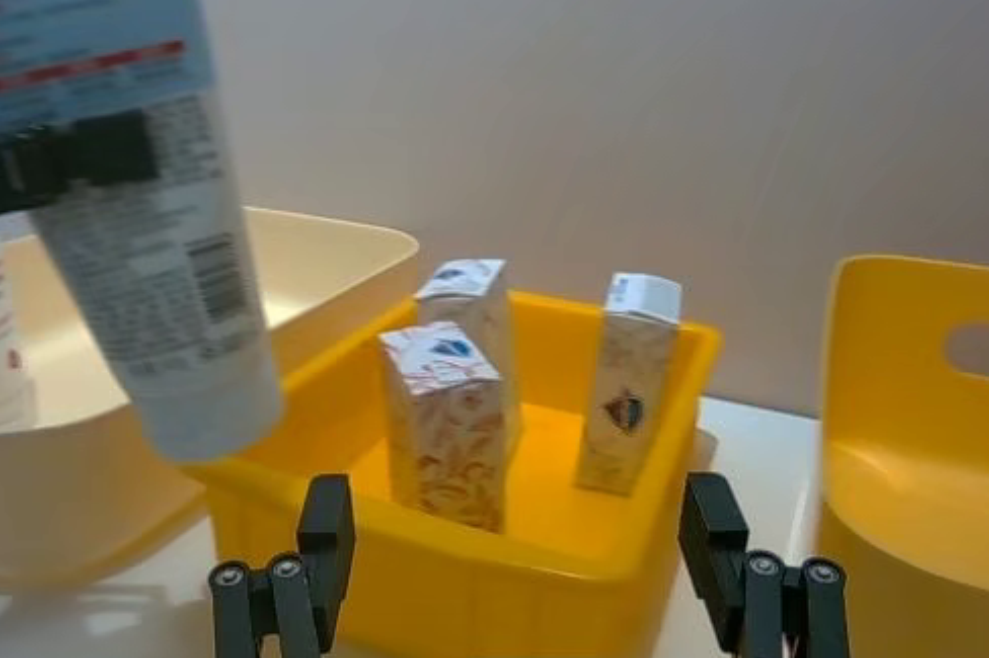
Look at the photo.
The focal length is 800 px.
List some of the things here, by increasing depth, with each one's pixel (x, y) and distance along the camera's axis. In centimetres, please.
1. small patterned box: [444, 399]; 29.6 cm
2. small patterned box: [641, 320]; 36.8 cm
3. small patterned box: [473, 294]; 38.1 cm

